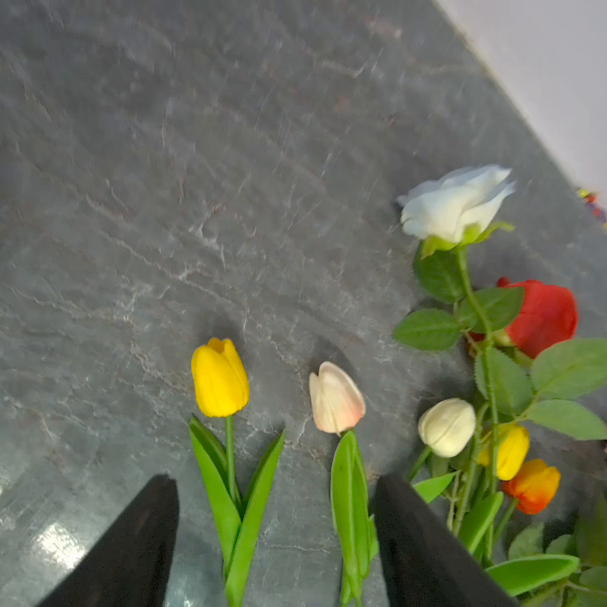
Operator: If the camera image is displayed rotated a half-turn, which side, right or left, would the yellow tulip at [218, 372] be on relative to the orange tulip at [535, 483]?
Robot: right
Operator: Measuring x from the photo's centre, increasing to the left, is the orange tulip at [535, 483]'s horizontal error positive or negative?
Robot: negative
